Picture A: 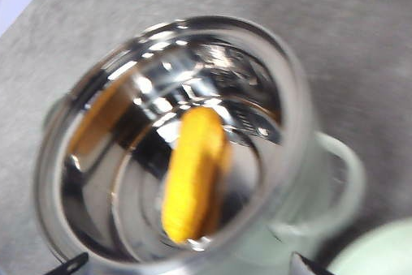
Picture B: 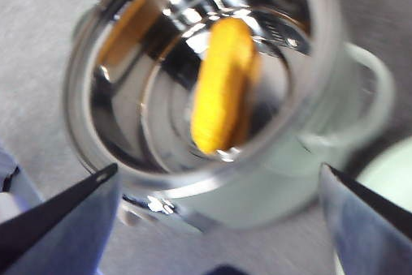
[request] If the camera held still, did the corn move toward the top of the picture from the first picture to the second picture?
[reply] yes
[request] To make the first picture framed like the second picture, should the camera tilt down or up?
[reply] down
